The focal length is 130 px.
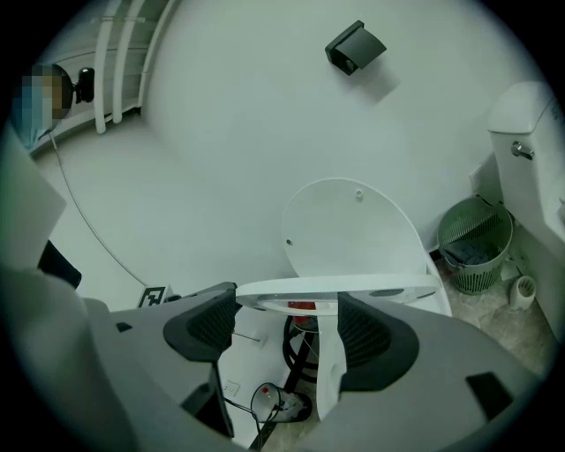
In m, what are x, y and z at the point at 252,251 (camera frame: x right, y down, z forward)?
(-0.229, 0.180, 0.966)

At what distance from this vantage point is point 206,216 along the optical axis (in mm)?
857

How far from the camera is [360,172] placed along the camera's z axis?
1.658 feet

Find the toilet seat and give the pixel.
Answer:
[353,285]

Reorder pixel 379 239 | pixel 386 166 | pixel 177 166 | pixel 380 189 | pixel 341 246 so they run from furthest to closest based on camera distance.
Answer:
pixel 177 166 → pixel 380 189 → pixel 386 166 → pixel 341 246 → pixel 379 239

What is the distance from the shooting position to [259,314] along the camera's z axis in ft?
2.51

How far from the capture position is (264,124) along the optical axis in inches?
21.20

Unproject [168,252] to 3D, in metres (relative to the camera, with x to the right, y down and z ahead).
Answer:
(-0.657, 0.143, 0.613)

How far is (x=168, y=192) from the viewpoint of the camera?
743 mm

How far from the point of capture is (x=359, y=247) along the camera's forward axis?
0.32 meters

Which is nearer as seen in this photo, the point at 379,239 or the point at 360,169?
the point at 379,239

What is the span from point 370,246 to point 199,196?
3.508 ft

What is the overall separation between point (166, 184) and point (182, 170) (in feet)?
0.63

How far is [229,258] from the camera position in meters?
0.83

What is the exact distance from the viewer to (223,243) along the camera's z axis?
85.6 cm

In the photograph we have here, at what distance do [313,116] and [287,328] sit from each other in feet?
4.00

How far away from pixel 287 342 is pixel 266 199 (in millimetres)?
940

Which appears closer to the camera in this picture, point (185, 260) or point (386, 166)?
point (386, 166)
